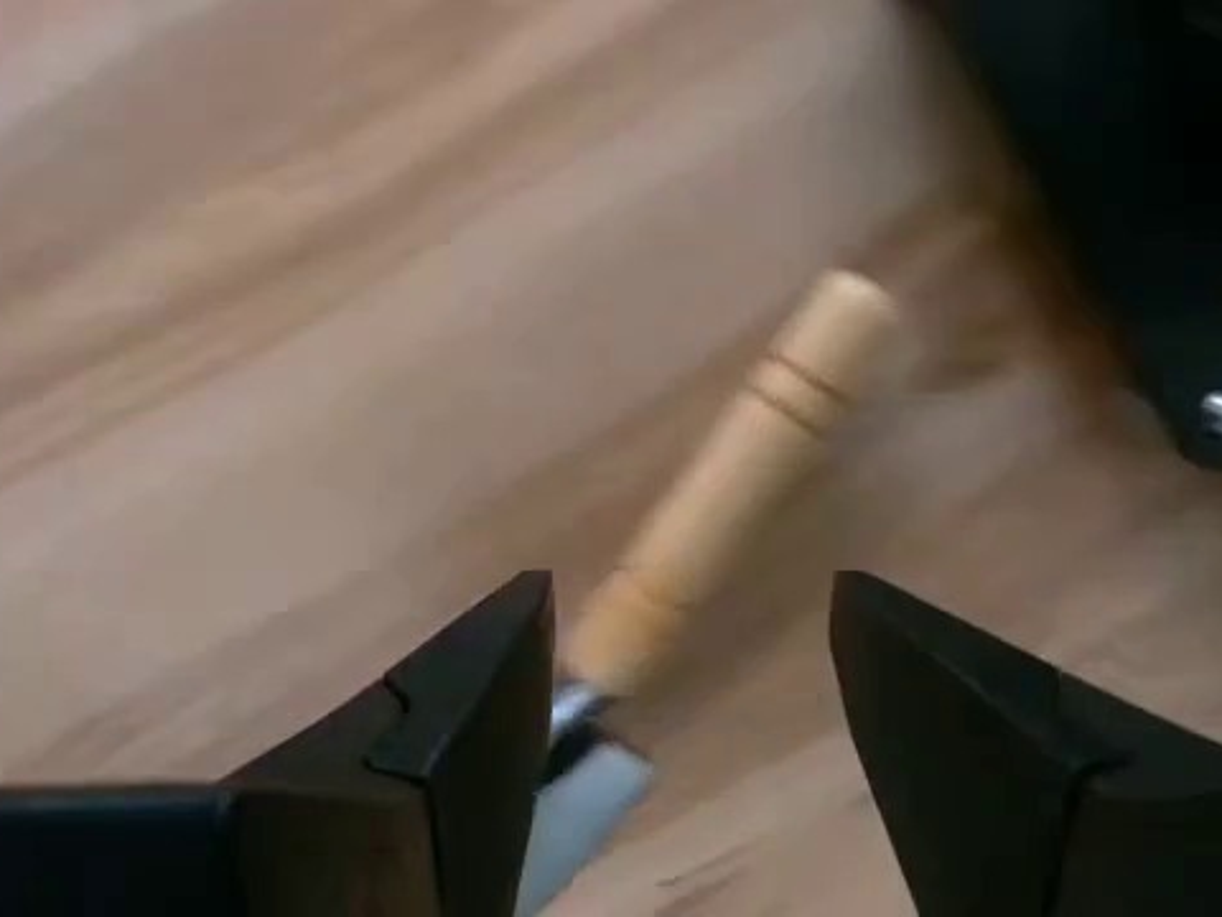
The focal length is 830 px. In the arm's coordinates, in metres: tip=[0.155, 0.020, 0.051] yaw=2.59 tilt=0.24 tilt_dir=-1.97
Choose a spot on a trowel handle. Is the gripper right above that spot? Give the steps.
Trowel handle: at (762, 449)
Where the gripper would land: (696, 521)
Error right in the image ≈ 0.012 m
Error up in the image ≈ 0.015 m
Image right, in the arm's axes = (cos(yaw), sin(yaw)) = (cos(2.59), sin(2.59)) = (-0.852, 0.524)
Image up, in the arm's axes = (-sin(yaw), cos(yaw)) = (-0.524, -0.852)
Move = error right * image right + error up * image up = 0.012 * (-0.852, 0.524) + 0.015 * (-0.524, -0.852) = (-0.018, -0.006) m
New position = tip + move = (0.155, 0.020) + (-0.018, -0.006) = (0.137, 0.014) m
Length of the move = sqrt((-0.018)^2 + (-0.006)^2) = 0.019 m
Lined up (within 0.02 m)? 0.019 < 0.02, so yes
